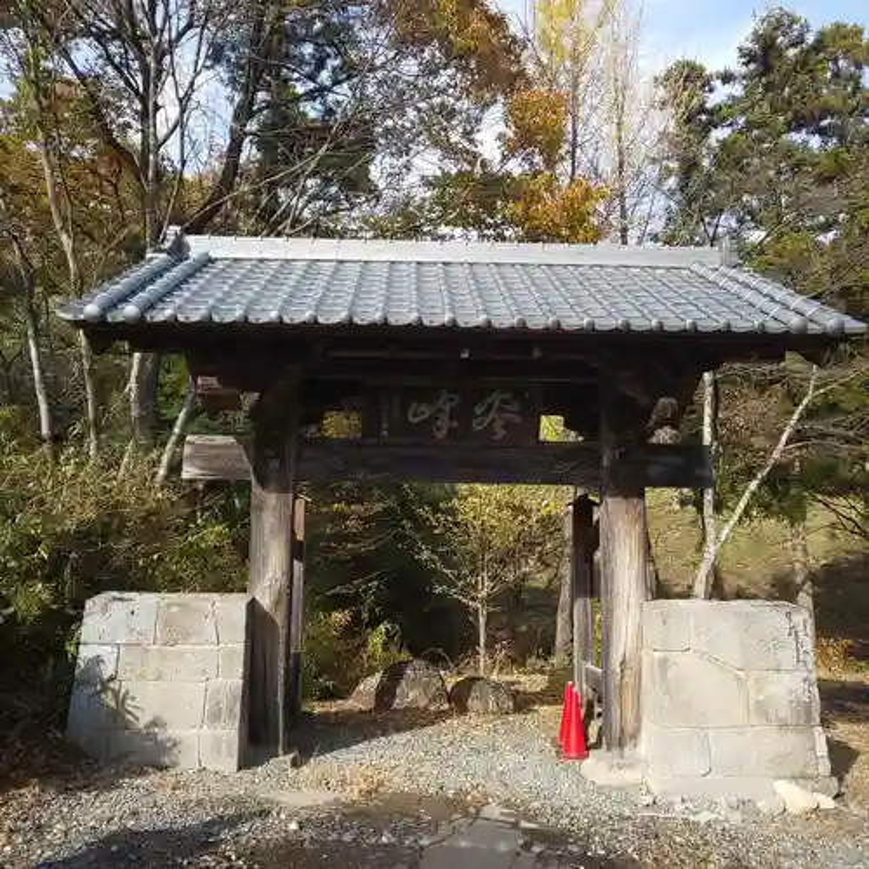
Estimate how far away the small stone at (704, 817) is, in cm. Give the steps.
Edge pixels: (689, 819), (720, 815)
Real span ~ 18.8 cm
Apparent span = sqrt((720 - 689)**2 + (819 - 815)**2) = 31 px
Focal length ~ 820 px
Distance = focal length * real span / apparent span = 820 * 18.8 / 31 = 497.3 cm
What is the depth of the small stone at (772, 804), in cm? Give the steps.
Edge pixels: (760, 812), (782, 800)
Real span ~ 15.7 cm
Apparent span = sqrt((782 - 760)**2 + (812 - 800)**2) = 25 px
Distance = focal length * real span / apparent span = 820 * 15.7 / 25 = 515.0 cm
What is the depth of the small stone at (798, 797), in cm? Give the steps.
Edge pixels: (773, 786), (817, 809)
Real span ~ 31.8 cm
Apparent span = sqrt((817 - 773)**2 + (809 - 786)**2) = 50 px
Distance = focal length * real span / apparent span = 820 * 31.8 / 50 = 521.5 cm
